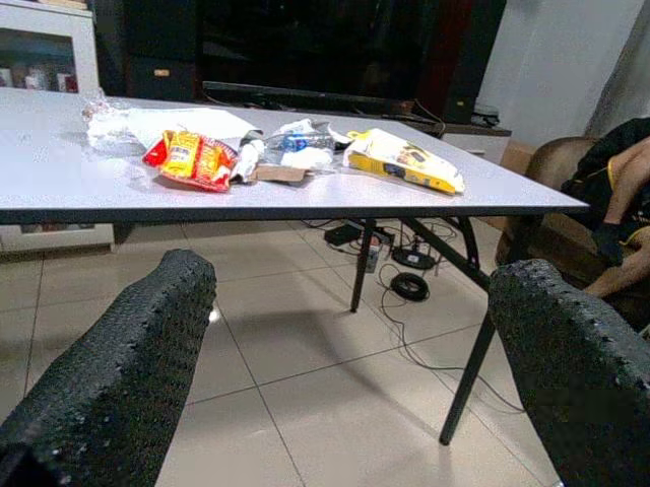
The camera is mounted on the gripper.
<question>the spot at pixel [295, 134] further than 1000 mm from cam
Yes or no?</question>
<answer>No</answer>
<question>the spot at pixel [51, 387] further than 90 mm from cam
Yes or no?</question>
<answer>No</answer>
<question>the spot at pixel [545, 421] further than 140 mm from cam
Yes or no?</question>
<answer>No</answer>
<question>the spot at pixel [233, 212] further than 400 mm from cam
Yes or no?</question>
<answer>Yes</answer>
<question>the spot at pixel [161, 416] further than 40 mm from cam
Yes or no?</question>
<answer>Yes</answer>
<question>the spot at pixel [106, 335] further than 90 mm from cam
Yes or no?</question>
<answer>No</answer>
